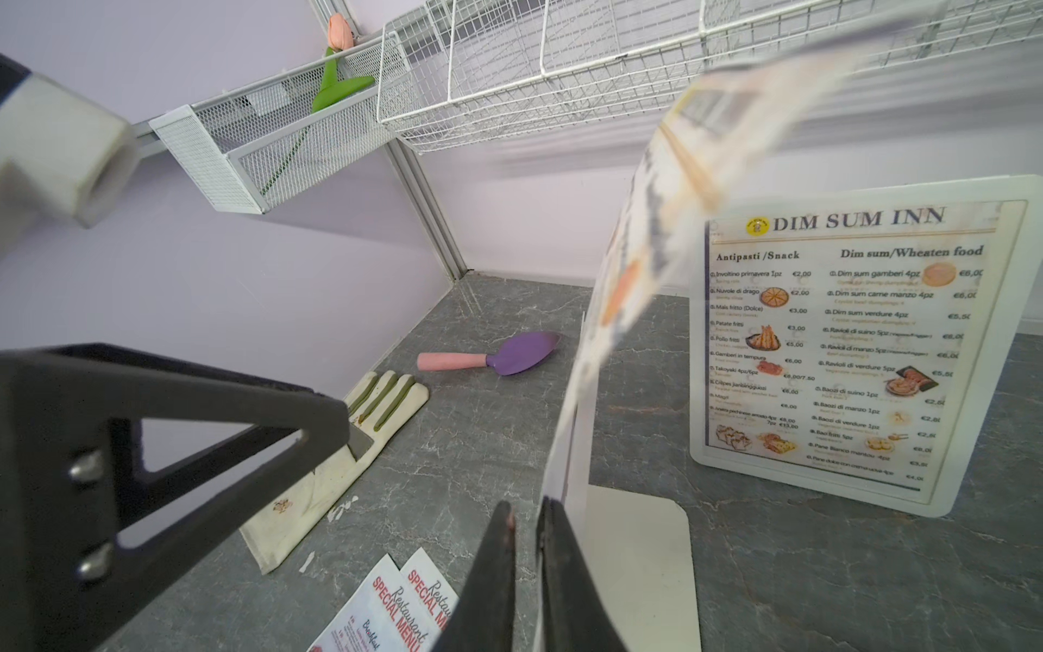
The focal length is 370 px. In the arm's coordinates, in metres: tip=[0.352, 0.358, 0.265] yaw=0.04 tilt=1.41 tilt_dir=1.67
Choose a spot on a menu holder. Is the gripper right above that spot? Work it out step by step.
Menu holder: pixel (856, 318)
Spot straight below the gripper: below the image
Gap right in the image ≈ 0.187 m
Gap up in the image ≈ 0.147 m
Image right, in the arm's axes = (cos(yaw), sin(yaw)) = (cos(0.04), sin(0.04)) = (0.999, 0.040)
Image up, in the arm's axes = (-sin(yaw), cos(yaw)) = (-0.040, 0.999)
Move = gap right · image right + gap up · image up = 0.187 · (0.999, 0.040) + 0.147 · (-0.040, 0.999) = (0.181, 0.154) m
New position = tip + move = (0.352, 0.358) + (0.181, 0.154) = (0.533, 0.512) m
Distance to move = √(0.181² + 0.154²) = 0.238 m
Lined up (within 0.02 m)? 0.238 ≥ 0.02, so no
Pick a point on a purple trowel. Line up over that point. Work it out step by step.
Purple trowel: pixel (523, 349)
Spot straight below the gripper: below the image
Gap right in the image ≈ -0.086 m
Gap up in the image ≈ 0.351 m
Image right, in the arm's axes = (cos(yaw), sin(yaw)) = (cos(0.04), sin(0.04)) = (0.999, 0.040)
Image up, in the arm's axes = (-sin(yaw), cos(yaw)) = (-0.040, 0.999)
Move = gap right · image right + gap up · image up = -0.086 · (0.999, 0.040) + 0.351 · (-0.040, 0.999) = (-0.100, 0.347) m
New position = tip + move = (0.352, 0.358) + (-0.100, 0.347) = (0.252, 0.705) m
Distance to move = √((-0.100)² + 0.347²) = 0.361 m
Already lined up (within 0.02 m)? 0.361 ≥ 0.02, so no
